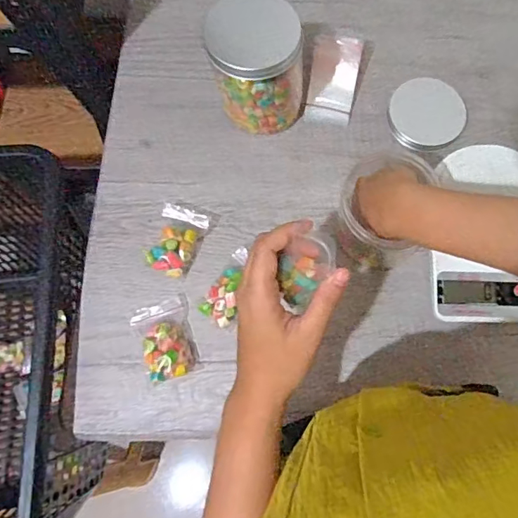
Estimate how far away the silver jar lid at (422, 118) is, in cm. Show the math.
Edge pixels: (387, 114), (467, 114)
Physical span ≈ 9.1 cm
Span in pixels = 467 − 387 = 80 px
Focal length ≈ 470 px
Distance from the camera = focal length × physical span / span in pixels = 470 × 9.1 / 80 = 53.5 cm
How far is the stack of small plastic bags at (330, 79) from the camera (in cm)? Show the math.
Edge pixels: (340, 35), (327, 121)
Physical span ≈ 10.0 cm
Span in pixels = √((340 − 327)² + (121 − 35)²) = 87 px
Distance from the camera = focal length × physical span / span in pixels = 470 × 10.0 / 87 = 54.0 cm
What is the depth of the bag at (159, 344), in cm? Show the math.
Edge pixels: (155, 304), (181, 377)
Physical span ≈ 7.2 cm
Span in pixels = √((181 − 155)² + (377 − 304)²) = 77 px
Distance from the camera = focal length × physical span / span in pixels = 470 × 7.2 / 77 = 43.9 cm
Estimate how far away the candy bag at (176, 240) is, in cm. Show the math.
Edge pixels: (195, 207), (165, 275)
Physical span ≈ 7.5 cm
Span in pixels = √((195 − 165)² + (275 − 207)²) = 74 px
Distance from the camera = focal length × physical span / span in pixels = 470 × 7.5 / 74 = 47.6 cm
